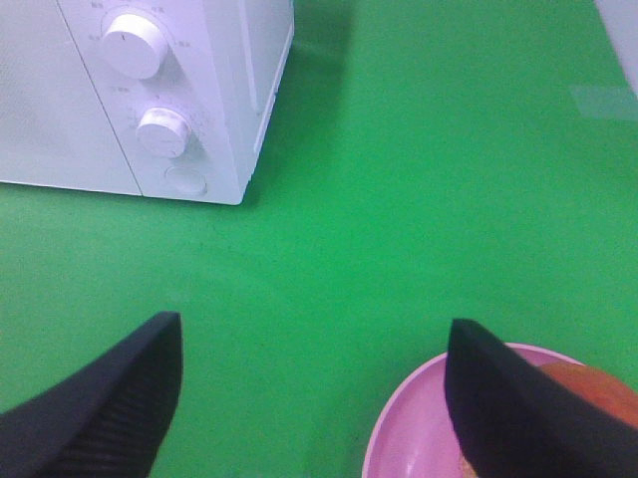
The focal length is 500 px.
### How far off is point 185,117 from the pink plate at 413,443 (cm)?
27.5 centimeters

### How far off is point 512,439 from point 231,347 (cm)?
30.7 centimeters

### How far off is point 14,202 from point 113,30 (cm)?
27.5 centimeters

